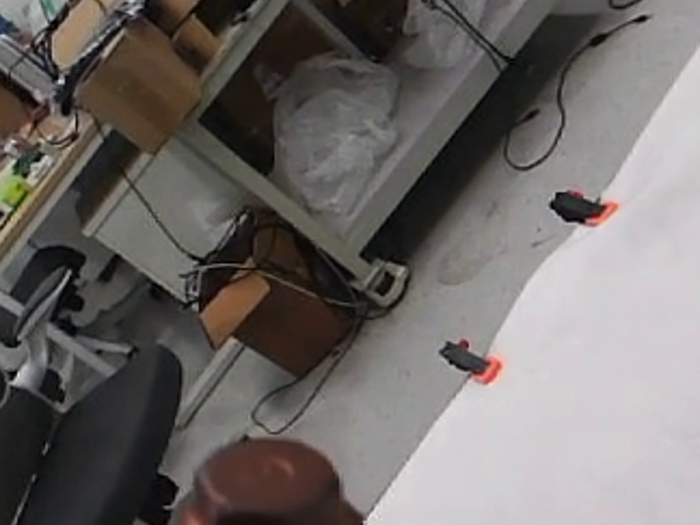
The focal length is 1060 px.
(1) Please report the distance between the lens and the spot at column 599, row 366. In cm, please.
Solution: 62.6 cm
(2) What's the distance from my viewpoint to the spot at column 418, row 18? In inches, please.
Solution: 123.5 in
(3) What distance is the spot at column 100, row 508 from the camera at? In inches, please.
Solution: 83.0 in
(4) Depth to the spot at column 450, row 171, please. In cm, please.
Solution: 303.4 cm
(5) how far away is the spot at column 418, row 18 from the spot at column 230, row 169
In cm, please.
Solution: 78.4 cm
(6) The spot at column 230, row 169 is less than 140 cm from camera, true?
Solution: no
